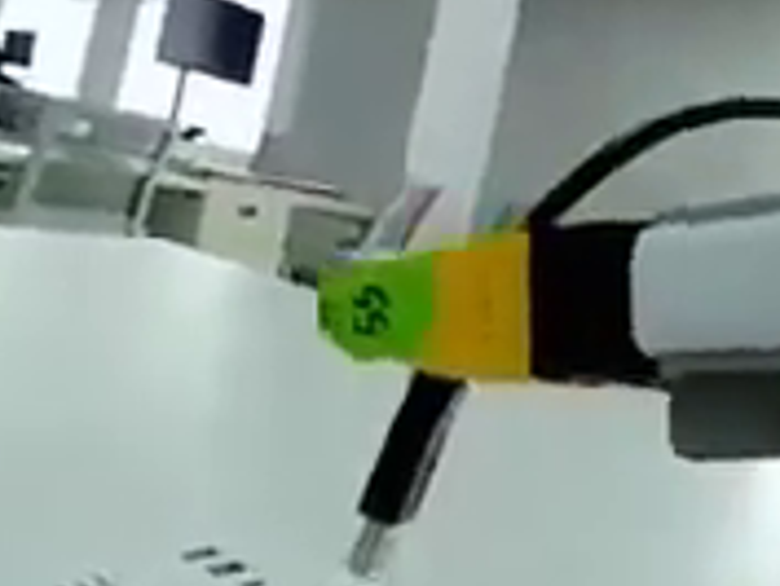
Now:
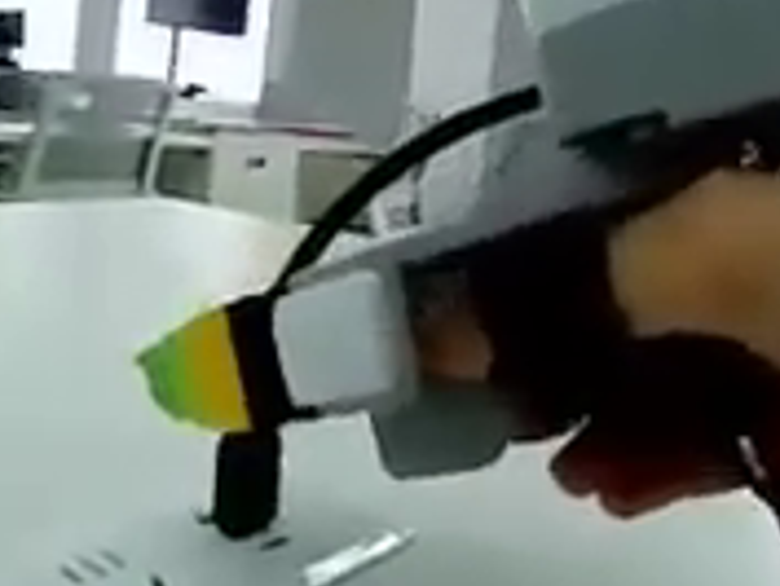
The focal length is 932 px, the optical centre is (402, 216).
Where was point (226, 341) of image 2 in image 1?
moved
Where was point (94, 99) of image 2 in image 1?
[94, 128]
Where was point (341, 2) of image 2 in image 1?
[349, 62]
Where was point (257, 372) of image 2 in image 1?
moved
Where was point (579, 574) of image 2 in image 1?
out of view
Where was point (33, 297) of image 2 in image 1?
[31, 321]
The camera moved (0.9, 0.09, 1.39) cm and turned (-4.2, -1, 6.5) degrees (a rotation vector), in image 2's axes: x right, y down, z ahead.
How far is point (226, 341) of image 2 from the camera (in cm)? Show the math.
Same point in image 1: it moved, so can't triangulate
Estimated depth ≈ 19.3 cm
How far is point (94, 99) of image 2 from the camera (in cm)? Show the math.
Same point in image 1: (94, 128)
Lens distortion: too large to triangulate
Estimated depth ≈ 232.7 cm
